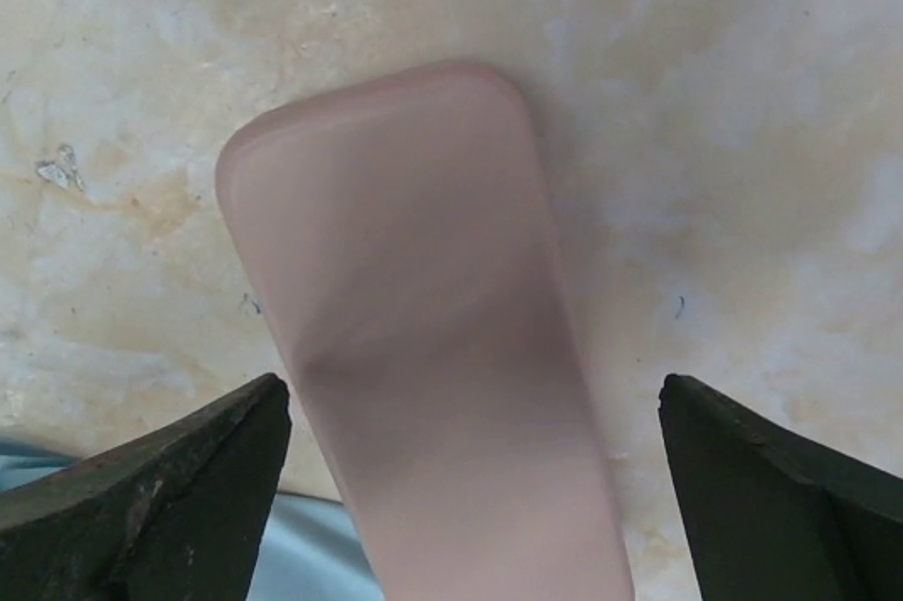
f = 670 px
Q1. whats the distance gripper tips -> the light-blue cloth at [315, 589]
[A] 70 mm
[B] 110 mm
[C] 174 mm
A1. [B] 110 mm

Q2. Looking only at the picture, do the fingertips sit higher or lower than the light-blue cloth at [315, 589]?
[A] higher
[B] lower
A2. [A] higher

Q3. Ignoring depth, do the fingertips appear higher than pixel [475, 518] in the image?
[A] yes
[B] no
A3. [A] yes

